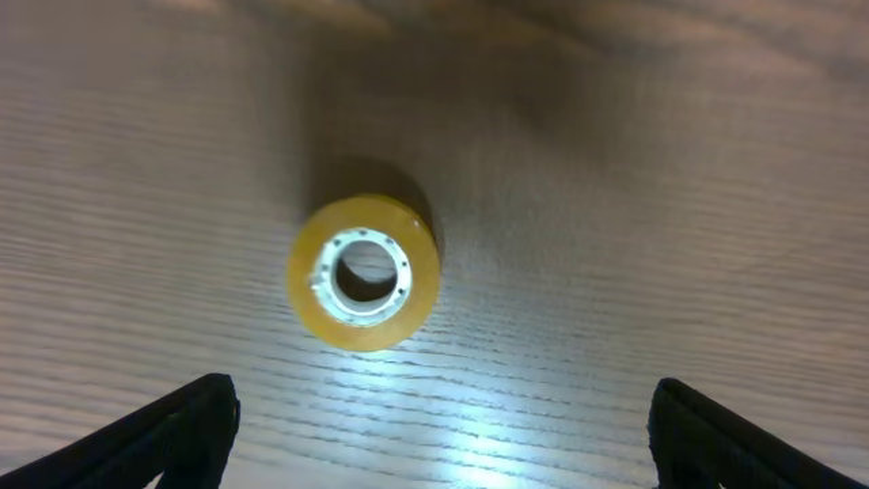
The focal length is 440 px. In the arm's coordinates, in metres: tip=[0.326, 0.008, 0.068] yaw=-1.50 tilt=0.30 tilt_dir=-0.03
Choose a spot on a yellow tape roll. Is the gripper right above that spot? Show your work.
Yellow tape roll: pixel (363, 326)
Where the gripper would land: (430, 312)
Error right in the image ≈ -0.023 m
Error up in the image ≈ -0.005 m
Image right, in the arm's axes = (cos(yaw), sin(yaw)) = (cos(-1.50), sin(-1.50)) = (0.071, -0.997)
Image up, in the arm's axes = (-sin(yaw), cos(yaw)) = (0.997, 0.071)
Move = error right × image right + error up × image up = -0.023 × (0.071, -0.997) + (-0.005) × (0.997, 0.071) = (-0.007, 0.023) m
Target = tip + move = (0.326, 0.008) + (-0.007, 0.023) = (0.319, 0.031) m
Length of the move = √((-0.007)² + 0.023²) = 0.024 m
Lined up (within 0.02 m)? 0.024 ≥ 0.02, so no
